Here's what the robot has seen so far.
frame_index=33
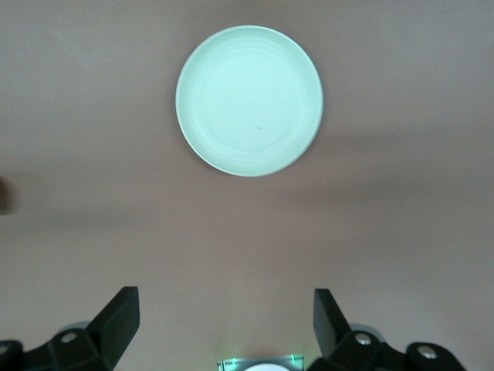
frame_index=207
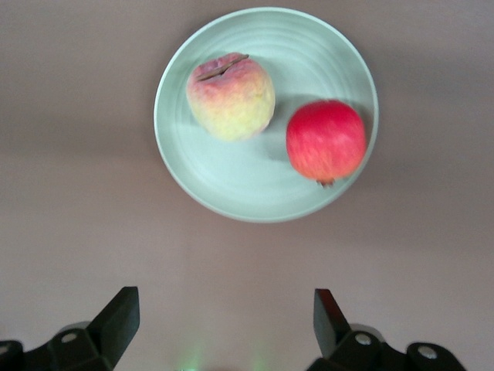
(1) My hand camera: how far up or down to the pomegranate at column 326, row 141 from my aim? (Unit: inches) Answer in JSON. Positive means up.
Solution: {"up_in": 3.4}
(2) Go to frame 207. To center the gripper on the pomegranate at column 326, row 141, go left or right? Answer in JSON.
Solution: {"estimate": "right"}
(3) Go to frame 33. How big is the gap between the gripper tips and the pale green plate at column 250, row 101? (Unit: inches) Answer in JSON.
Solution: {"estimate_in": 14.6}
